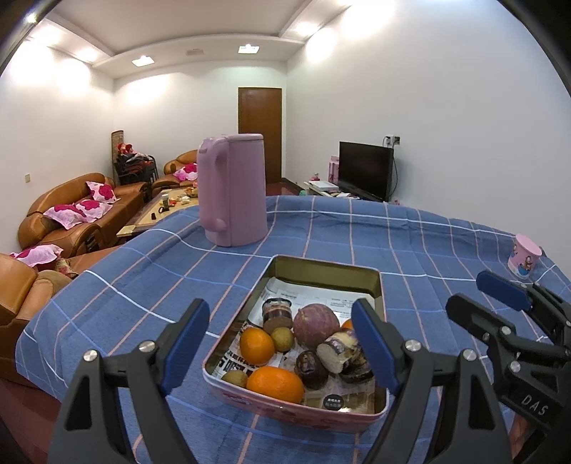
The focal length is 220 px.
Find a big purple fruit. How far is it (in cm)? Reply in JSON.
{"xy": [316, 325], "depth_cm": 19.4}
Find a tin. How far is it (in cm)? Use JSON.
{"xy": [379, 291], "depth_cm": 24.3}
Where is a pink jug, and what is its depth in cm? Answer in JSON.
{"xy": [234, 189], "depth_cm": 38.3}
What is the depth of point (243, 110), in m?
3.657
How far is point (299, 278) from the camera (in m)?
0.319
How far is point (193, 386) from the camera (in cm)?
16.5
